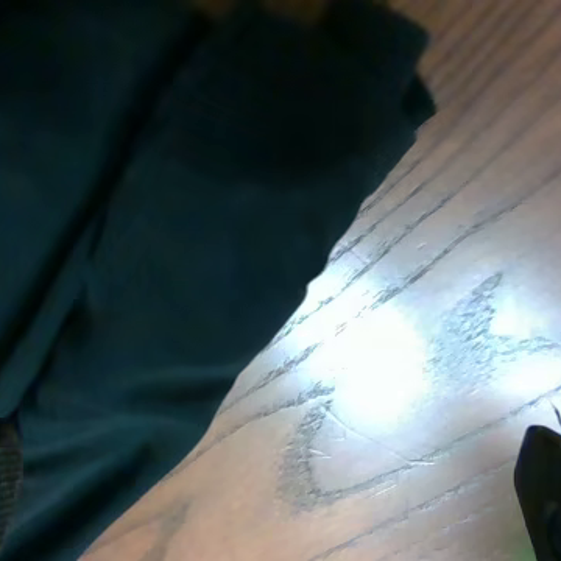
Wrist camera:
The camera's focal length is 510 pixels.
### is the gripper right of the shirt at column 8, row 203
Yep

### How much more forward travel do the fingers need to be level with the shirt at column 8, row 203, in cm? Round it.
9

